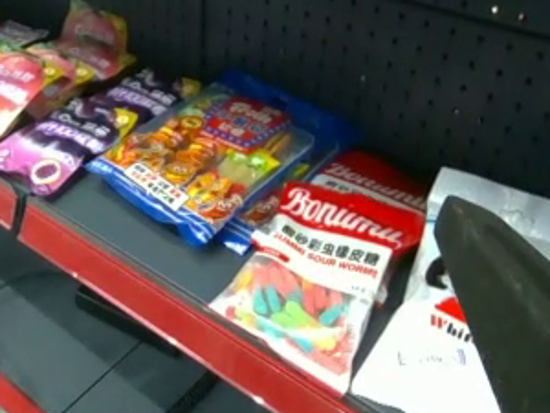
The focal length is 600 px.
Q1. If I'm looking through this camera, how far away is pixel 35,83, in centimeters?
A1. Somewhere near 66.7 cm.

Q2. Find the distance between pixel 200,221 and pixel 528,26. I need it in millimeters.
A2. My estimate is 308 mm.

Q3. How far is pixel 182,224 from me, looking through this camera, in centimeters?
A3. It's roughly 52.8 cm from the lens.

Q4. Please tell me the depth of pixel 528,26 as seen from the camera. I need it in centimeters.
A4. The camera is 54.1 cm from pixel 528,26.

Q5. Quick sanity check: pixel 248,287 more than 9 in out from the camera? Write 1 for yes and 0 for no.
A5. 1

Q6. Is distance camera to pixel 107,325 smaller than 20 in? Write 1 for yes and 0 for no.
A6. 0

